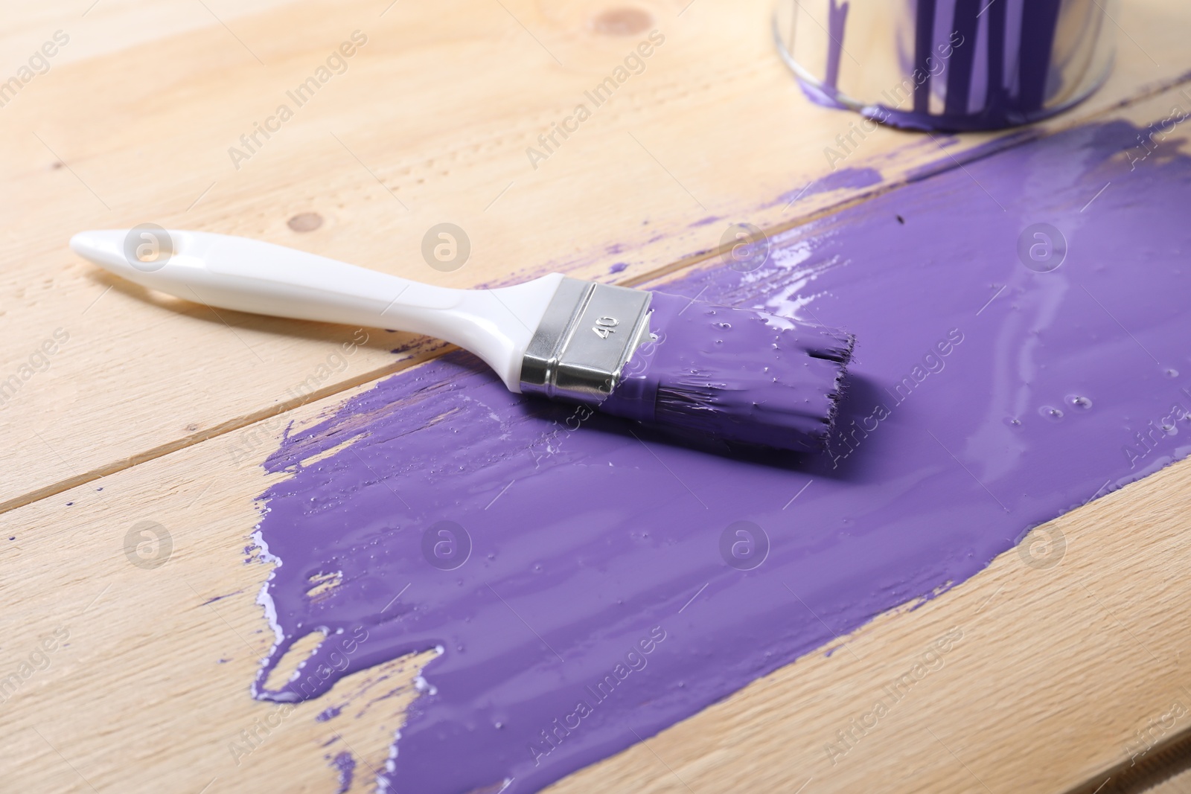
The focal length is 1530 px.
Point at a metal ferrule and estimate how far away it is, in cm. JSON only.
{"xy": [585, 341], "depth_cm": 38.2}
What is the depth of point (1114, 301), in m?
0.407
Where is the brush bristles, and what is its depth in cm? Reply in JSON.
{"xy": [734, 376], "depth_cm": 36.9}
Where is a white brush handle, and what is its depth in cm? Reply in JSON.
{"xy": [331, 291], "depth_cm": 39.7}
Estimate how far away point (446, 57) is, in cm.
48.9
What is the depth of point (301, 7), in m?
0.511
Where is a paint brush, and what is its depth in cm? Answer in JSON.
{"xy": [535, 335], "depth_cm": 38.5}
